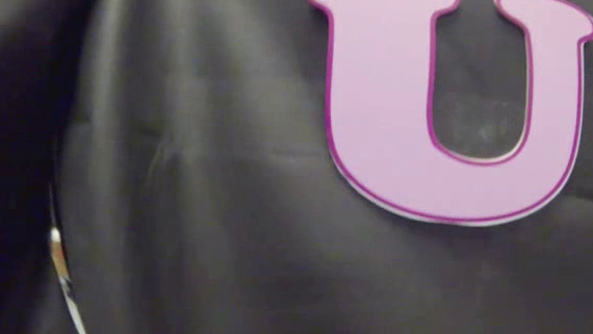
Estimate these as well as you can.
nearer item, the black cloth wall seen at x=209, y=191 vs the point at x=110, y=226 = point at x=110, y=226
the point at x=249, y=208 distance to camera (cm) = 32
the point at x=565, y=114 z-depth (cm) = 26
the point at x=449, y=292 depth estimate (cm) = 30
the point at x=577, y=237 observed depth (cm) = 27
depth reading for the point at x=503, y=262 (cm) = 29
